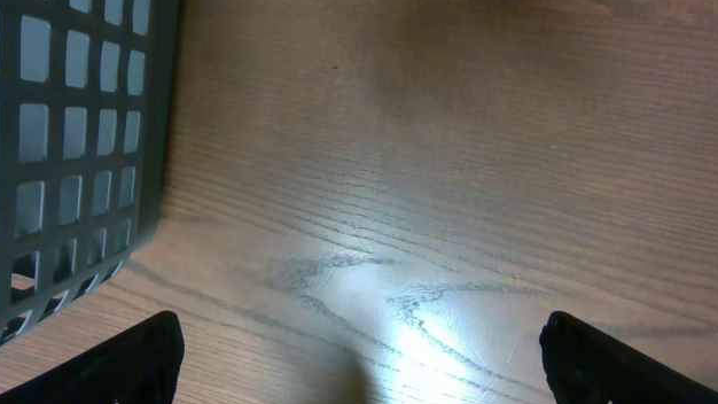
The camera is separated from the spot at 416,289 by 0.278 m.
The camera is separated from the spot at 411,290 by 0.279 m.
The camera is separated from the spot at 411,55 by 0.252 m.
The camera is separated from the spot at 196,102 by 0.281 m.
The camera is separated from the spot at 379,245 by 0.277 m.
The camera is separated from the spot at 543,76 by 0.240 m.
